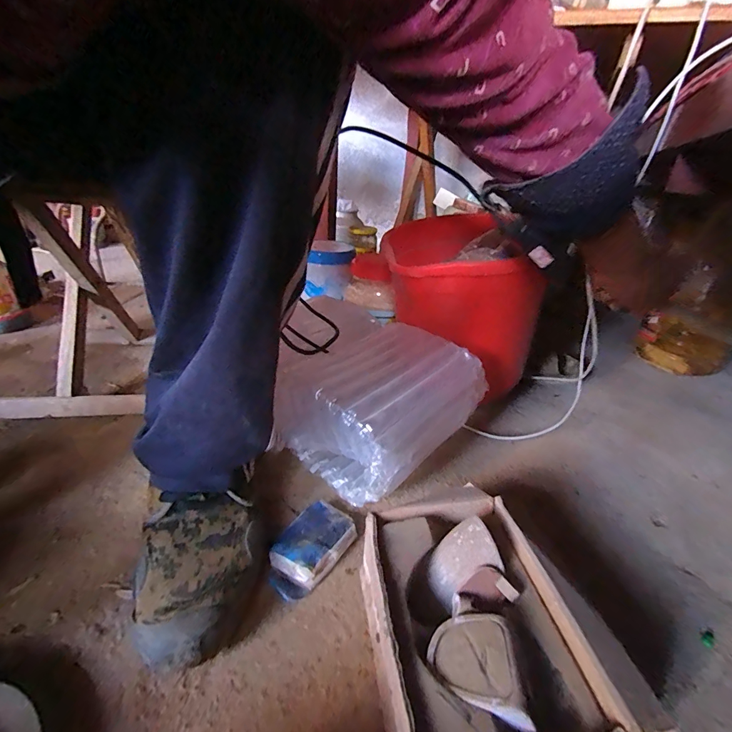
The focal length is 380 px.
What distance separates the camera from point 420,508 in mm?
361

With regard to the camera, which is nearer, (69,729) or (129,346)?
(69,729)

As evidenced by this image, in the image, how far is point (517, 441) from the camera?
0.57 metres

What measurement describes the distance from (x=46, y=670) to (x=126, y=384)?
43.3cm

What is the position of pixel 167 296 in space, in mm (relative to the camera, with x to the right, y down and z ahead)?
(-154, -54, 291)

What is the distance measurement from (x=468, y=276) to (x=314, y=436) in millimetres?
290

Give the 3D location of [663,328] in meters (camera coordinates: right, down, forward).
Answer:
(0.640, -0.080, 0.807)

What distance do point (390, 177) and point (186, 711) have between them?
1.59 metres

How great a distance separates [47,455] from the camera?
0.49 m

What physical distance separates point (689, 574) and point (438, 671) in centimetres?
35.1

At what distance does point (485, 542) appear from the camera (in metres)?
0.32

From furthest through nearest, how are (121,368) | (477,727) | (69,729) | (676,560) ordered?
(121,368)
(676,560)
(69,729)
(477,727)

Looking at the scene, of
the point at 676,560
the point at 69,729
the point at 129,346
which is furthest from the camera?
the point at 129,346

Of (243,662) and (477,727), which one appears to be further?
(243,662)

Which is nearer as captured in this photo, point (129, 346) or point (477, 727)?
point (477, 727)

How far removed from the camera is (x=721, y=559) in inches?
17.09

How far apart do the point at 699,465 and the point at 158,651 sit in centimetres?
72.7

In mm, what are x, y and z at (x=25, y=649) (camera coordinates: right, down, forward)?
(-272, 227, 301)

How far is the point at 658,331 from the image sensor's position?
2.687 feet

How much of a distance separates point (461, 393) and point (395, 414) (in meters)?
0.14

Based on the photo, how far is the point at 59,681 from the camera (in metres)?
0.28

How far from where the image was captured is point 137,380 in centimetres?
65.2

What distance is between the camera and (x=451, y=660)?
0.25 m
